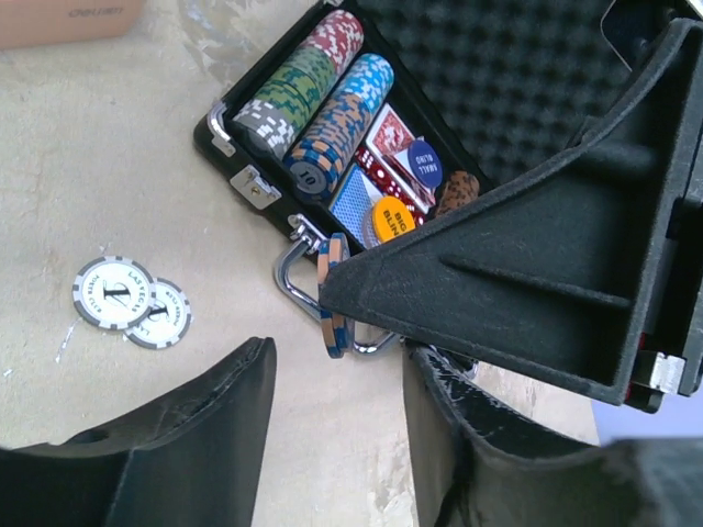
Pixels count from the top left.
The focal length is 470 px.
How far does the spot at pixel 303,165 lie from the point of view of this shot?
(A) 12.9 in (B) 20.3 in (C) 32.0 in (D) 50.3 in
A
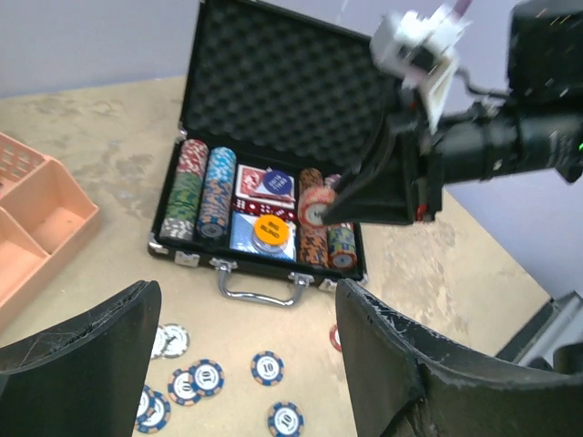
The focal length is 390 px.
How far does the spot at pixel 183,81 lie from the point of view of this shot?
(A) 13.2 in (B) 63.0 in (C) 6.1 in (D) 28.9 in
D
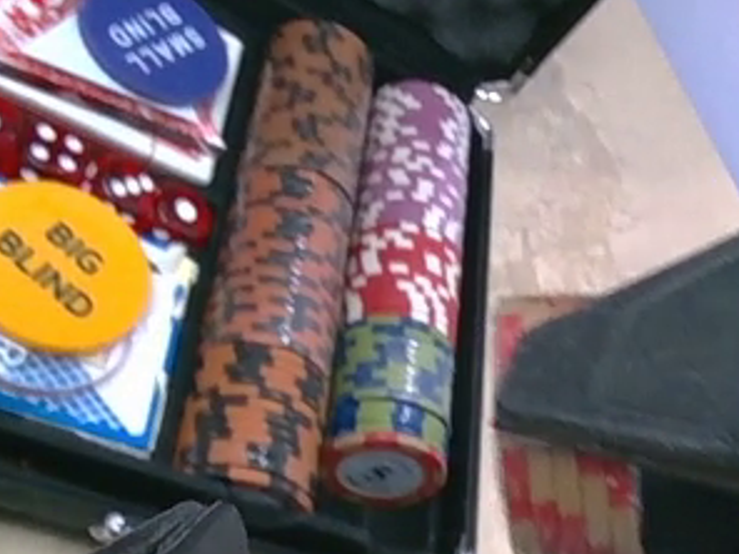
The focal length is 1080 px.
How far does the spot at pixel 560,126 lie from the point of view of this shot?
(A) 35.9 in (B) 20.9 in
B
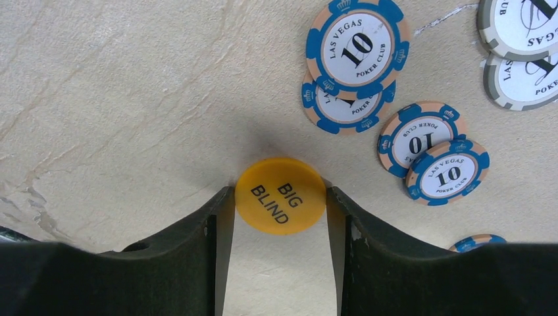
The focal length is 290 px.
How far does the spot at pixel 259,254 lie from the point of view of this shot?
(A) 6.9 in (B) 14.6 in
A
